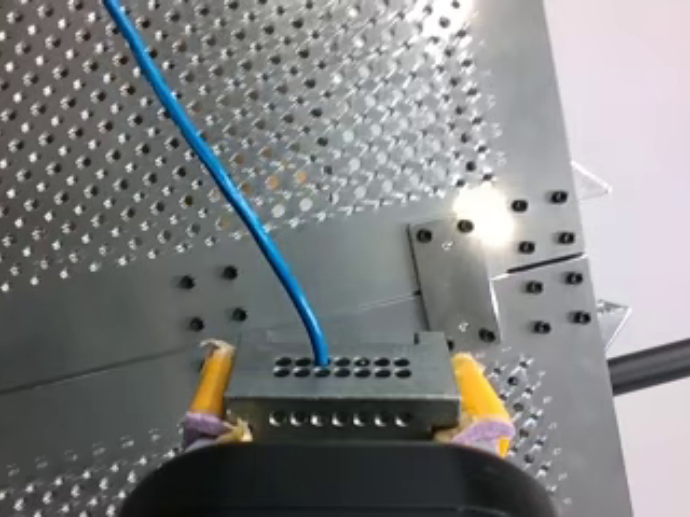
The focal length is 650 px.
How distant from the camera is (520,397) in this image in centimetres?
47.8

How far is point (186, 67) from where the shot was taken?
44.1 cm

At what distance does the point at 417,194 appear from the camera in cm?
46.2

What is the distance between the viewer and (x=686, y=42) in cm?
47.6

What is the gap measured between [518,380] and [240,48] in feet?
1.01

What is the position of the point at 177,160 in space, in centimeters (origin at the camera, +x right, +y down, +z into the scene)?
(-11.4, -6.7, 44.4)

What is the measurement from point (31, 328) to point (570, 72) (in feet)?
1.39

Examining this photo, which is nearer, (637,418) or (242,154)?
(242,154)

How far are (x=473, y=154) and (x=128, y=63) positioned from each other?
244mm

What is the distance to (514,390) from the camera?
0.48m

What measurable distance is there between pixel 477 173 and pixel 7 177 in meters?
0.32

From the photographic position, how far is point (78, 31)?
43.4cm

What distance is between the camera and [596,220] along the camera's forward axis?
49.3 centimetres

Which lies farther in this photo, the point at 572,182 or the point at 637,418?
the point at 637,418

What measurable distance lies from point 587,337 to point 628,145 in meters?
0.14

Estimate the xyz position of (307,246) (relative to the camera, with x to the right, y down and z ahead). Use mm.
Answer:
(-27, -8, 457)

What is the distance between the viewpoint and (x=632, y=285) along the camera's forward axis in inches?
19.85

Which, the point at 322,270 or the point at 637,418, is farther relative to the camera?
the point at 637,418

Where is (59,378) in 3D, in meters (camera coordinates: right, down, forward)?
(-0.198, 0.083, 0.447)

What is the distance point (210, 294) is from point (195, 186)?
0.07m

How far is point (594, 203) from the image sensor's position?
0.49 metres
